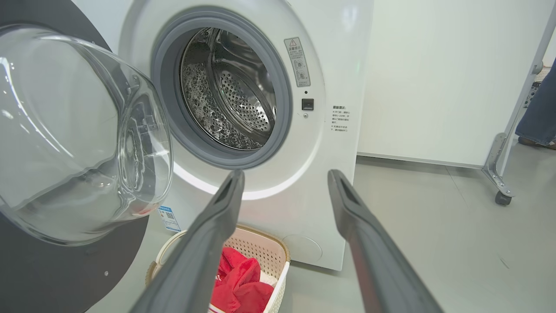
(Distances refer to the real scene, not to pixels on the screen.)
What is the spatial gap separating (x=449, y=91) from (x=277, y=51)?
2.395 ft

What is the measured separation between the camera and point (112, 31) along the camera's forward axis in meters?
0.386

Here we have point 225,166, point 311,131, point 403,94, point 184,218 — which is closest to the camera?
point 311,131

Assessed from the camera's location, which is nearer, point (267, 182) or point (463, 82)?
point (267, 182)

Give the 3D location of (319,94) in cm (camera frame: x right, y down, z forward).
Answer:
(6.9, -9.7, 34.1)

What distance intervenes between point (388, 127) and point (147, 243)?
0.964 m

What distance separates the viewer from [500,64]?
645 millimetres

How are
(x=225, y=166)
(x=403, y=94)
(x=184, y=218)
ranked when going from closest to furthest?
(x=225, y=166) → (x=184, y=218) → (x=403, y=94)

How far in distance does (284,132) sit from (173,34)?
0.855 ft

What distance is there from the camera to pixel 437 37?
67.2cm

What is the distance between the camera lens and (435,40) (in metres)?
0.676

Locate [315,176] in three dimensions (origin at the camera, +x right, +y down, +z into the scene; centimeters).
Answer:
(7.3, 3.9, 40.1)

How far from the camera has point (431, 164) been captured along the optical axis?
969 mm

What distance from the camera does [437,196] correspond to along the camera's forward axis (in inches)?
30.47

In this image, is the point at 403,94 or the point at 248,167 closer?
the point at 248,167

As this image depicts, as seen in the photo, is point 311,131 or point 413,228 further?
point 413,228

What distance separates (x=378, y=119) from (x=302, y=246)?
622 mm

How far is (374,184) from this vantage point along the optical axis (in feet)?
2.828

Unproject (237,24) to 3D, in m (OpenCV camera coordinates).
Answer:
(-0.060, -0.204, 0.328)

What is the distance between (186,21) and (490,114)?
0.981m

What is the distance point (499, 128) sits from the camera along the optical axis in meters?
0.732

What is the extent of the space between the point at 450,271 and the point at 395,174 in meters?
0.454

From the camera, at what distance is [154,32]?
0.378m
